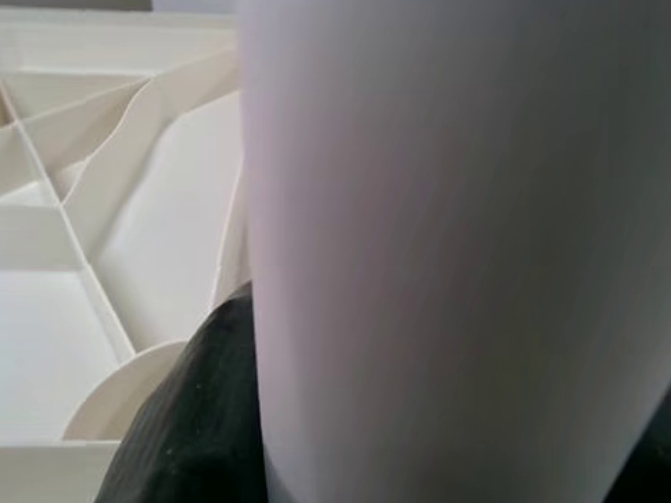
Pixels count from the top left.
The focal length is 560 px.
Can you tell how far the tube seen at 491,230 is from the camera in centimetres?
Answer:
4.7
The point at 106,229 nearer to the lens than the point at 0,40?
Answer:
yes
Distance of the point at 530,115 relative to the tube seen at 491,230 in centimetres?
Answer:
1.0
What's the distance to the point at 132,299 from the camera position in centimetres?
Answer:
21.1
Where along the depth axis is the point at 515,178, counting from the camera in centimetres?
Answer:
4.4
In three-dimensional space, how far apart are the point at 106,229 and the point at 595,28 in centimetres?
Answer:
24.0
